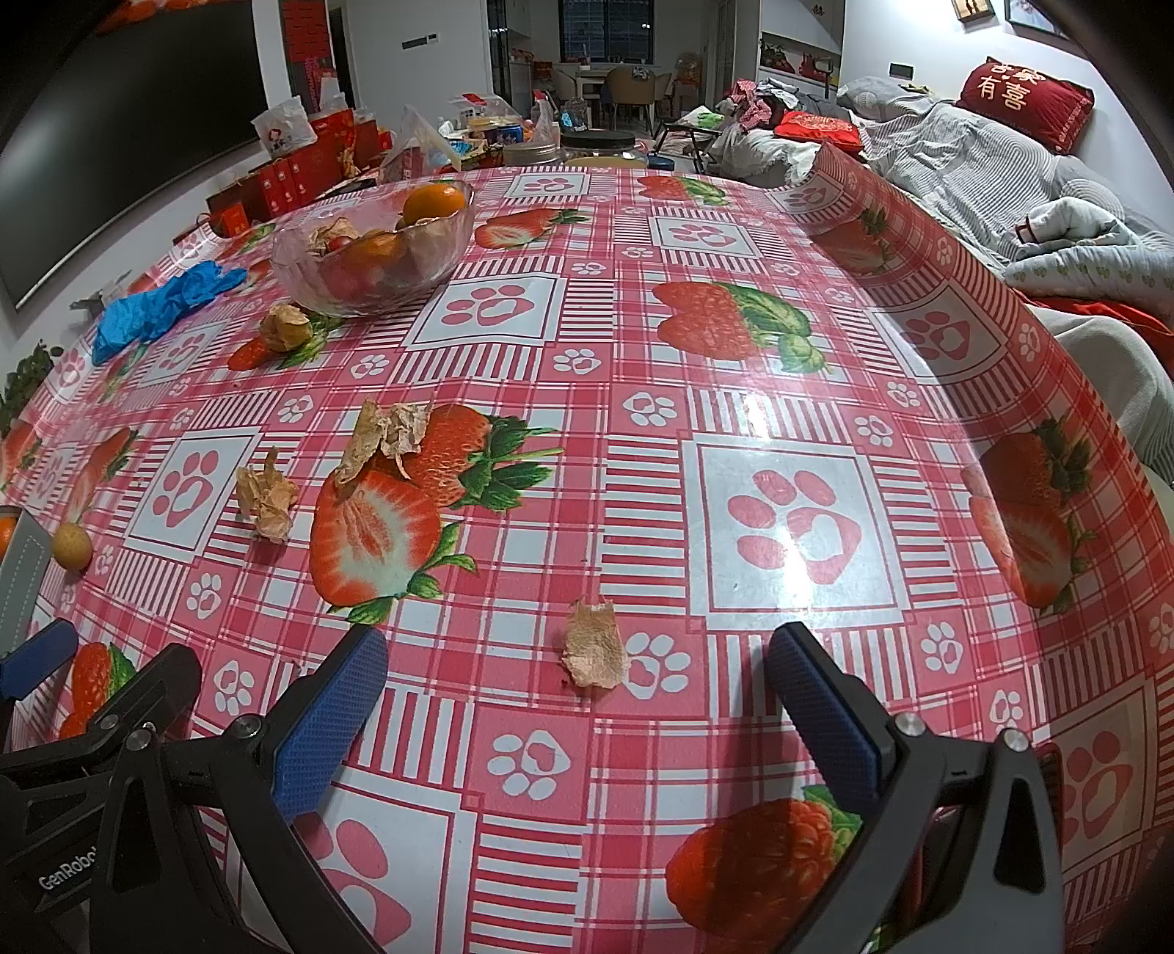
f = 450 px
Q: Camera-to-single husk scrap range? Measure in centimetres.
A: 11.4 centimeters
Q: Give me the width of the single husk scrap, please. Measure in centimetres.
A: 1.6 centimeters
